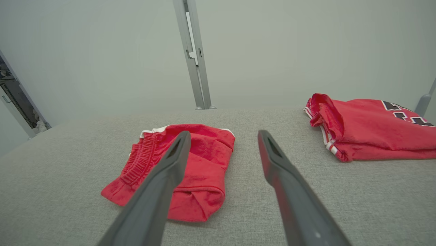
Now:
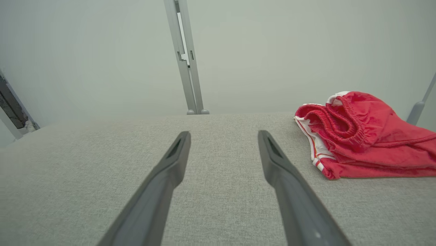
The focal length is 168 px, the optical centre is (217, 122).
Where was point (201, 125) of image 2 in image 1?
[214, 118]
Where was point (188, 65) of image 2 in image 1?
[197, 64]
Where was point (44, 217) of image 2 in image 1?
[73, 202]
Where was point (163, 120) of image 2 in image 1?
[176, 114]
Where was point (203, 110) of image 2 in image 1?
[211, 106]
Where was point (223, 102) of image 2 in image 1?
[231, 99]
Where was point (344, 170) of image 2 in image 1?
[357, 153]
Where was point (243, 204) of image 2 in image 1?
[262, 185]
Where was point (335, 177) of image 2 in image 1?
[348, 160]
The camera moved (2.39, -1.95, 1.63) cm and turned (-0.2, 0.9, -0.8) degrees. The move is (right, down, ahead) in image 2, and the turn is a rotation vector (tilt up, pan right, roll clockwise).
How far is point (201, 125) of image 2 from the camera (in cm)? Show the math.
In image 1: (214, 118)
Lens distortion: small
Corrected for the turn = (214, 118) rotated by (0.2, -0.9, 0.8) degrees = (211, 117)
Shift in x = 211 - 201 = 10 px
Pixels from centre = 211 - 217 = -6 px
Depth = (focal length · move right - pixels from centre · move ahead) / shift = (168 · 2.39 - (-6) · 1.63) / 10 = (401.52 - (-9.78)) / 10 = 411.3 / 10 = 41.1 cm
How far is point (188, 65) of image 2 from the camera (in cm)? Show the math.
In image 1: (197, 64)
Lens distortion: small
Corrected for the turn = (197, 64) rotated by (0.2, -0.9, 0.8) degrees = (195, 63)
Shift in x = 195 - 188 = 7 px, too small to triangulate
Estimated depth ≈ 71.1 cm
